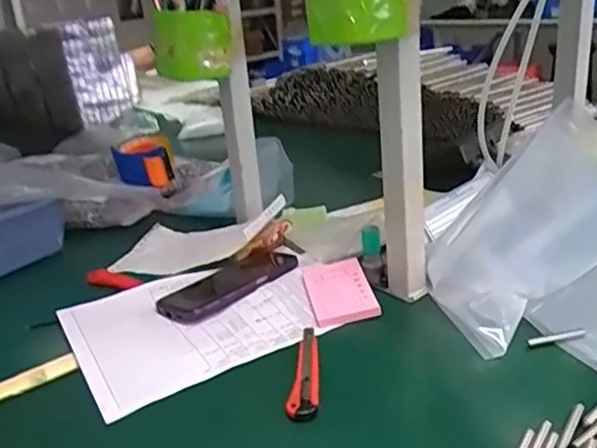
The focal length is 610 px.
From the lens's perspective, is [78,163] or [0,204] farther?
[78,163]

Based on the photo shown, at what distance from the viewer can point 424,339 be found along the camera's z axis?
1.993 feet

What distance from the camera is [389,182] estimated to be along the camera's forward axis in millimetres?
639

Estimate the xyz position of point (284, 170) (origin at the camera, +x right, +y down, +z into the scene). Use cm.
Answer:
(-2.2, -8.5, 97.0)

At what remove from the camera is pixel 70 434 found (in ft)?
1.738

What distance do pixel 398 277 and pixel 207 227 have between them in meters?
0.358

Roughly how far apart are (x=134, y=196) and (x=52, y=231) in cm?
15.1

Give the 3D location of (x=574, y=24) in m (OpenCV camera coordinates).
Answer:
(0.357, -0.259, 0.786)

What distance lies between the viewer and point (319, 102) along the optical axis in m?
1.620

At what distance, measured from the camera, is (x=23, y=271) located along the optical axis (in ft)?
2.871

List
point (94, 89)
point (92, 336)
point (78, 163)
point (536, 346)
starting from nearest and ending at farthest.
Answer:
point (536, 346) < point (92, 336) < point (78, 163) < point (94, 89)

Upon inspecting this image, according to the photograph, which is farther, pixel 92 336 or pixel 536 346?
pixel 92 336

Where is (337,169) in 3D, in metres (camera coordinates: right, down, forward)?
(0.109, -0.153, 1.714)

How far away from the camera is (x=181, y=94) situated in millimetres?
2350

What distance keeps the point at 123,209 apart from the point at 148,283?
30.2 cm

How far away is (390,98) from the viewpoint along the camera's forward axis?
59.0cm

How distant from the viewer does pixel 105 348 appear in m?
0.634

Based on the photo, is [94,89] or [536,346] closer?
[536,346]

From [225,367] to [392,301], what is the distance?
20.7cm

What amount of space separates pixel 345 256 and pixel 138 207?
0.423 m

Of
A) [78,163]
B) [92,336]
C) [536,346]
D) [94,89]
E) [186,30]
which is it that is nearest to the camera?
[536,346]

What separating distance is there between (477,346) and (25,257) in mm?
636

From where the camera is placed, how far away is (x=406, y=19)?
568 mm
